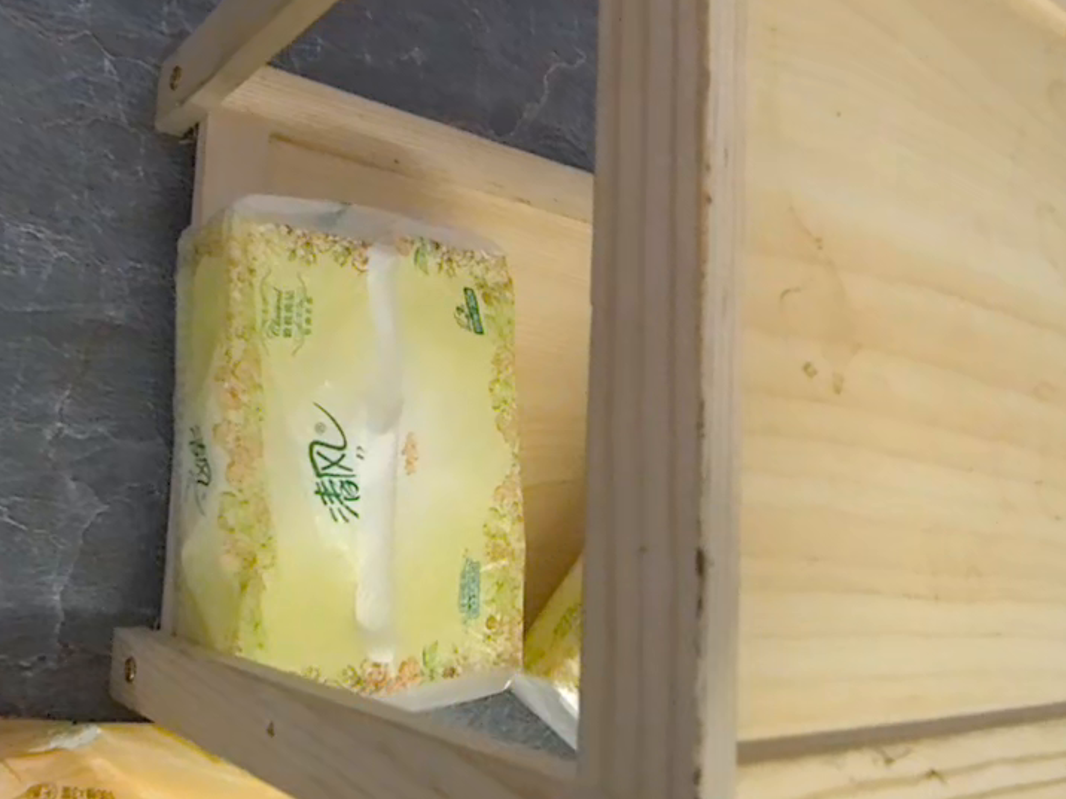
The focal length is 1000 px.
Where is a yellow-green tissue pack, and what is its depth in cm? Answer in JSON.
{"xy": [352, 485], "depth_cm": 27.4}
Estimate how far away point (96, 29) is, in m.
0.303
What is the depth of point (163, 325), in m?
0.309
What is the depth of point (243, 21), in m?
0.250
